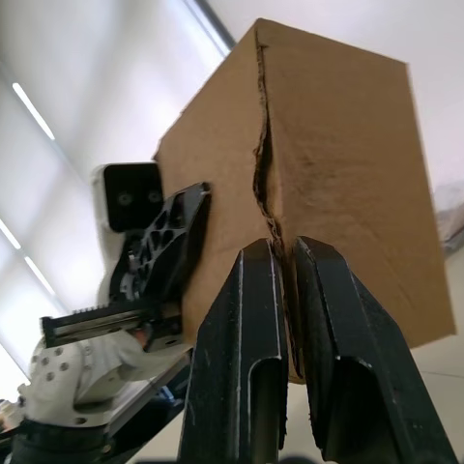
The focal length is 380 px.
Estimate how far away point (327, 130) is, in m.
0.12
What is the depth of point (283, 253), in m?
0.10
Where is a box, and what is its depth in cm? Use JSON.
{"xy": [300, 130], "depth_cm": 11.0}
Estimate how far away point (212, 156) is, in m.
0.13
